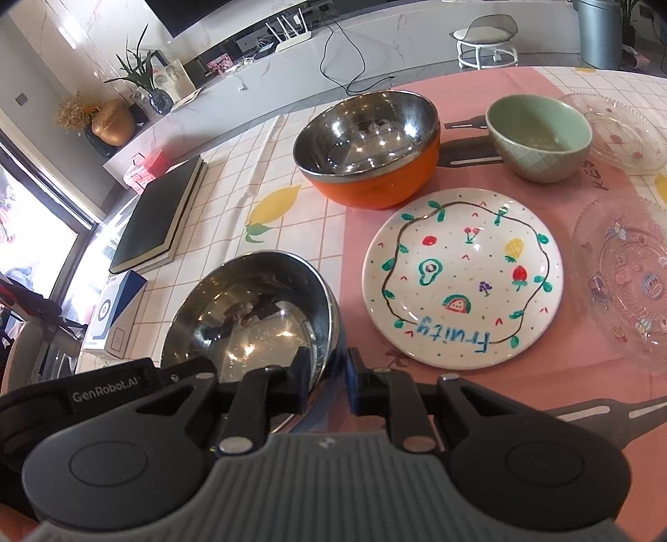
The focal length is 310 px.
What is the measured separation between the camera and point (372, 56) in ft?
3.884

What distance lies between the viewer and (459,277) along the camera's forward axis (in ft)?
0.664

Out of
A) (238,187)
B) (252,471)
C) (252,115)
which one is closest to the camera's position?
(252,471)

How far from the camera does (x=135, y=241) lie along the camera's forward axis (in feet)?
1.296

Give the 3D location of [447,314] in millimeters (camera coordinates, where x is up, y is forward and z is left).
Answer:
(-23, 194, -77)

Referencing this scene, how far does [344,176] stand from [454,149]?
144mm

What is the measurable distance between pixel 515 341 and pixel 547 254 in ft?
0.226

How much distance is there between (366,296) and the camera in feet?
0.708

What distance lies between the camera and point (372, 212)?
0.273m

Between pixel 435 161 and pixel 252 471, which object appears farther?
pixel 435 161

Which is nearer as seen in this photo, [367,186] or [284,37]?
[367,186]

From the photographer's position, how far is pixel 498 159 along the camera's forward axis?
245 millimetres

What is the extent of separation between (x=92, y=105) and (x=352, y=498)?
2.527 meters

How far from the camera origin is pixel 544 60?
91.8cm

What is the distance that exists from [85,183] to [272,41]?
1.706 m

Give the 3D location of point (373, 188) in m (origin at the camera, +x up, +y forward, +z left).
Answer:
(0.066, 0.216, -0.032)

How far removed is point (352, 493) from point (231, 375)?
6.06 inches

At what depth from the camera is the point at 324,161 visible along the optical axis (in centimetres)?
26.2

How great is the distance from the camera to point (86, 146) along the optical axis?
168.4 cm

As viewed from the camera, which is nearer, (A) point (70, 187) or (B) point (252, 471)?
(B) point (252, 471)

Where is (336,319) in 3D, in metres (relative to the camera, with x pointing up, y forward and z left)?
(-0.017, 0.139, -0.003)

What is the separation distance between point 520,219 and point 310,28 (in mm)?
1607

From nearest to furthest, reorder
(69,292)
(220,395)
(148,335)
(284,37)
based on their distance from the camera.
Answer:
(220,395)
(148,335)
(284,37)
(69,292)
